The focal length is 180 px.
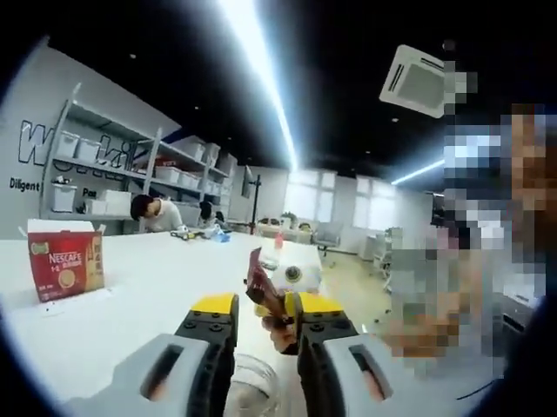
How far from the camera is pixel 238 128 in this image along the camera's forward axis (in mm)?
3460

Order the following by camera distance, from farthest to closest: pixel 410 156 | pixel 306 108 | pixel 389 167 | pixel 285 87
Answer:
pixel 389 167
pixel 410 156
pixel 306 108
pixel 285 87

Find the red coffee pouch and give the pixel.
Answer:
(261, 287)

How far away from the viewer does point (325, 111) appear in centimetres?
239.2

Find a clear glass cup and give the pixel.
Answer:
(248, 385)

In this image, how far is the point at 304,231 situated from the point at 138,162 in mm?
3196

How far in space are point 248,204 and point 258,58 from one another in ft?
13.028

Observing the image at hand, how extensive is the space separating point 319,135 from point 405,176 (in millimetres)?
2905

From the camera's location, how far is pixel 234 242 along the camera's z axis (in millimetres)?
1405

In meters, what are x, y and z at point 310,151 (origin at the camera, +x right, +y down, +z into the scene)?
(0.895, -1.367, 4.129)

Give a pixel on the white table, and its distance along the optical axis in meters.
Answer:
(148,295), 0.385 meters

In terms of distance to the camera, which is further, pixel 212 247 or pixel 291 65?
pixel 291 65

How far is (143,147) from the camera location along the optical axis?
90.79 inches

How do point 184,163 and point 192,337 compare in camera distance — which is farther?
point 184,163

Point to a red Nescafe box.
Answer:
(65, 261)

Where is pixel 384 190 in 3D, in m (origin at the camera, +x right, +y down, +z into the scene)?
(3.221, -0.540, 4.566)

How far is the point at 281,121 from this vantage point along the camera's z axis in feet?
9.088

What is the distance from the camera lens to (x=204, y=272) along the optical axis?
68.3 cm

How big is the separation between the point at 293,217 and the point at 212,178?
6.992 ft

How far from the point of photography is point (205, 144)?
350.2 centimetres

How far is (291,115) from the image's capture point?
2.702m
